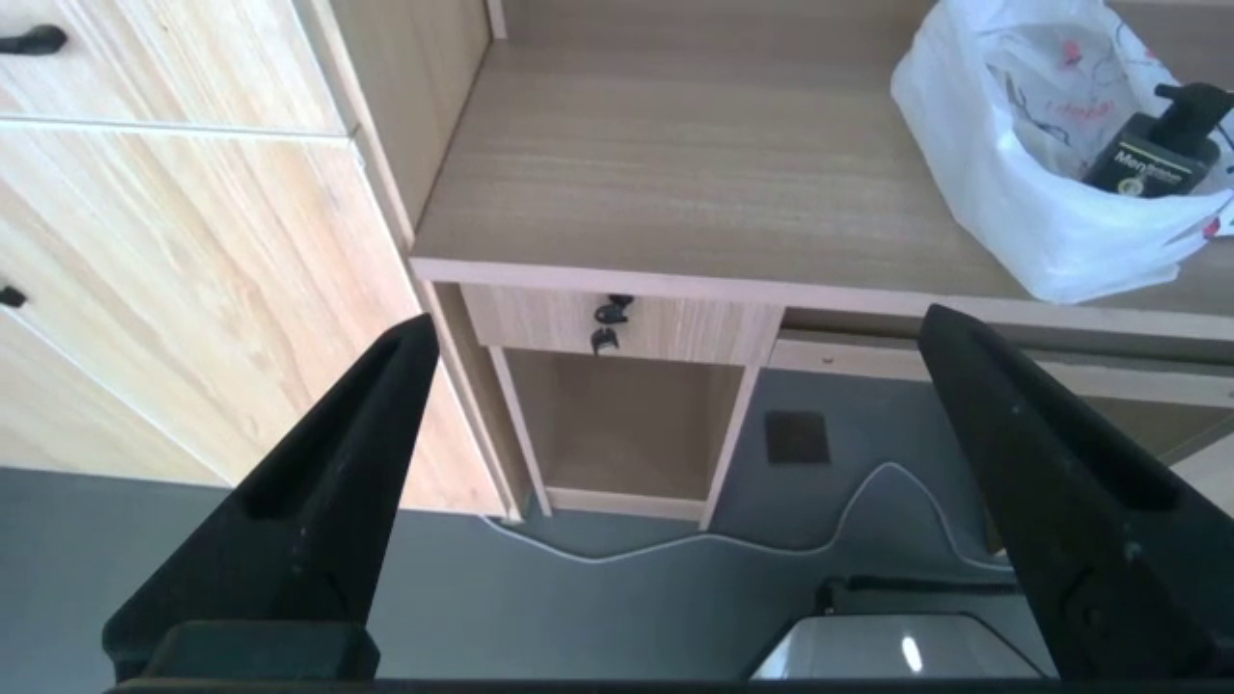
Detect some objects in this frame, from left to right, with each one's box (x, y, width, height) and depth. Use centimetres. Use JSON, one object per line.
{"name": "light wood cabinet", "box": [0, 0, 347, 135], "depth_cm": 39.1}
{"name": "light wood cabinet", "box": [0, 310, 224, 176], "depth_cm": 86.0}
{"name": "white plastic bag", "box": [891, 0, 343, 303], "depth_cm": 44.1}

